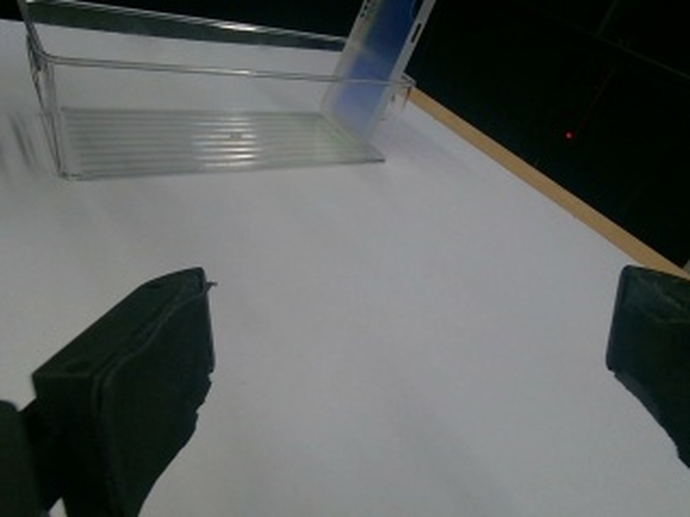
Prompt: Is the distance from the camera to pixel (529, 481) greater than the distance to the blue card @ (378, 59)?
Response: no

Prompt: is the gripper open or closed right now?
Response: it's open

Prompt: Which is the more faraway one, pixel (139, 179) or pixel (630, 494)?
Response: pixel (139, 179)

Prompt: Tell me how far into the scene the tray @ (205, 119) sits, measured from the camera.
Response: 15.4 inches

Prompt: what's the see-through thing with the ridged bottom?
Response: a clear plastic bin

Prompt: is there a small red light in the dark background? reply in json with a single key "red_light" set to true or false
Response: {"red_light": true}

